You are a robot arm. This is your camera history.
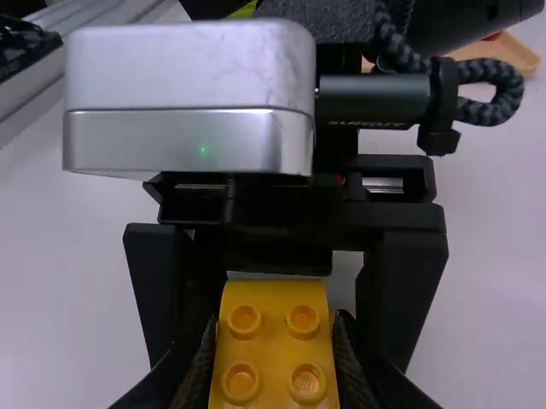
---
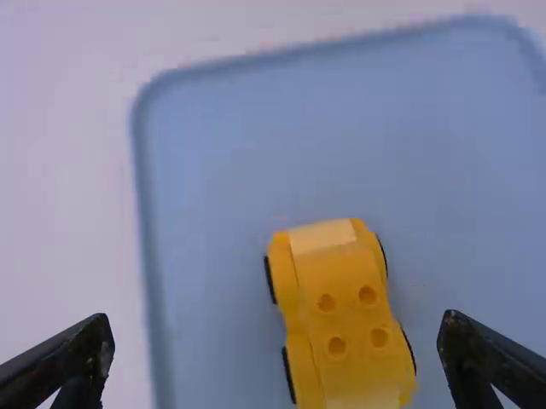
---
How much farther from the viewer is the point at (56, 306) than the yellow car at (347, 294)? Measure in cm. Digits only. 6.4
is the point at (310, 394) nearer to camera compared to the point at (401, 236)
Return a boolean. true
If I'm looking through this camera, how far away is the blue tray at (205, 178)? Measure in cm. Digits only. 20.9
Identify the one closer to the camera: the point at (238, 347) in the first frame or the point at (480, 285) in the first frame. point at (238, 347) in the first frame
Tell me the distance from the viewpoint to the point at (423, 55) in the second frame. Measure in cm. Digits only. 22.3
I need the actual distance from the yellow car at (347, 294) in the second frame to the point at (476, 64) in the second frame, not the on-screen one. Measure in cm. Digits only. 18.8
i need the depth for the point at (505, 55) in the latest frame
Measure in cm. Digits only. 21.9
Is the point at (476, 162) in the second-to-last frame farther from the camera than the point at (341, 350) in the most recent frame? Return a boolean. true
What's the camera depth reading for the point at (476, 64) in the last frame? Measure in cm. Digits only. 21.9
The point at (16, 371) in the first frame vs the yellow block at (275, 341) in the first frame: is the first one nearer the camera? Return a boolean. false
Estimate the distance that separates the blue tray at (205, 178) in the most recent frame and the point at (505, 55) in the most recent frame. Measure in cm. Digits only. 21.3
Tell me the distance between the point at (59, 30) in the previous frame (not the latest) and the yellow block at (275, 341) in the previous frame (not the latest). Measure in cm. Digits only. 47.0
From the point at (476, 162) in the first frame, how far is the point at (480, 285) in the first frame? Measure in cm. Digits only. 11.0
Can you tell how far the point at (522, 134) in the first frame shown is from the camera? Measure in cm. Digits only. 26.2
